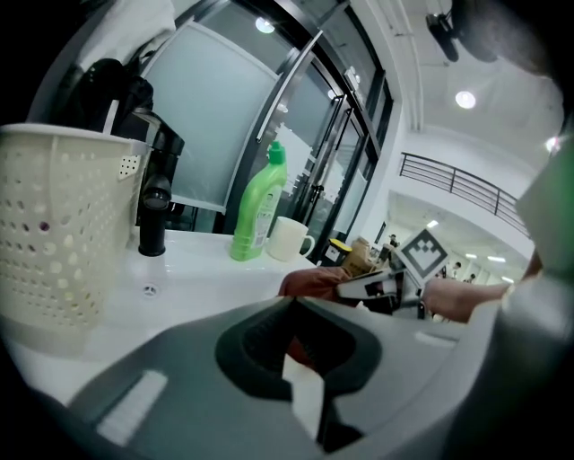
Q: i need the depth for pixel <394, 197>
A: I'd estimate 357.5 centimetres.
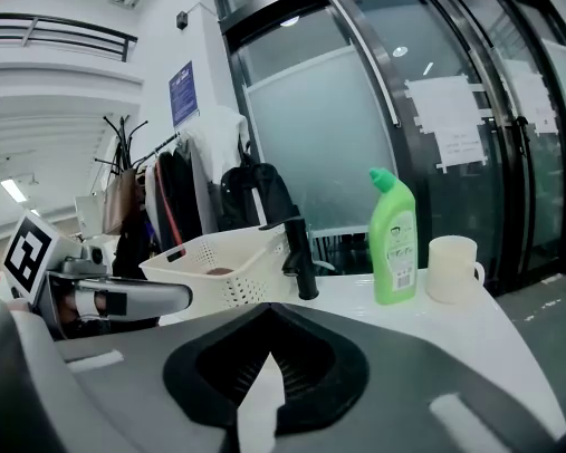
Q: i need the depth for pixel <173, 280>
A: I'd estimate 28.1 centimetres.
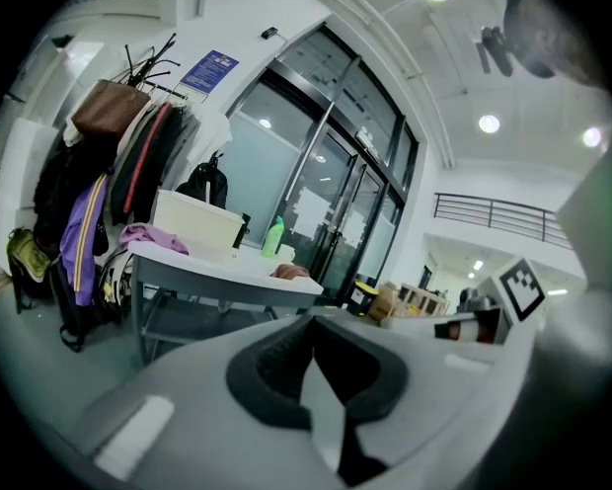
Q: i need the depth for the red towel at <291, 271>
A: I'd estimate 72.8 centimetres.
